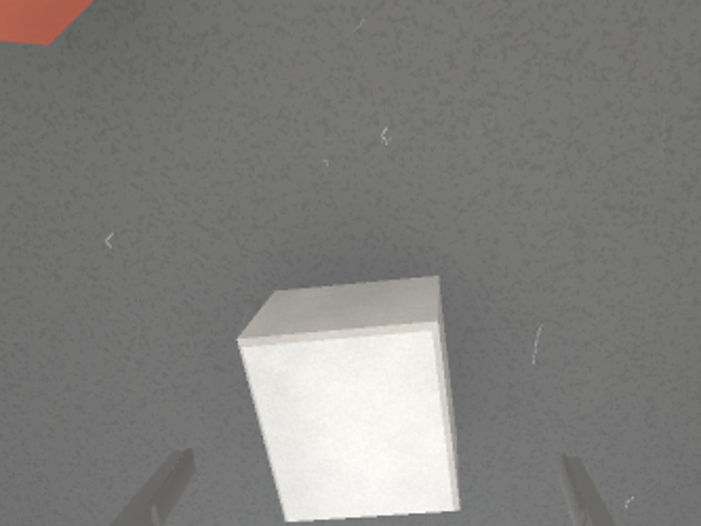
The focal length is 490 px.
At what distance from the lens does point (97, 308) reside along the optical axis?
0.156 metres

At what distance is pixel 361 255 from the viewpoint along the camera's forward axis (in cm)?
13.6

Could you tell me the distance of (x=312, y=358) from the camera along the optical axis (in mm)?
114

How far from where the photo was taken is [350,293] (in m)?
0.131

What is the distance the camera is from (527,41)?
109 millimetres

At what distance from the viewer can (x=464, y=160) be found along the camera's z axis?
12.2 cm

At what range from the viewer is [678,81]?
10.5 centimetres

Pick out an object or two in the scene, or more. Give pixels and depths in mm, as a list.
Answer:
- block [354, 398]: 116 mm
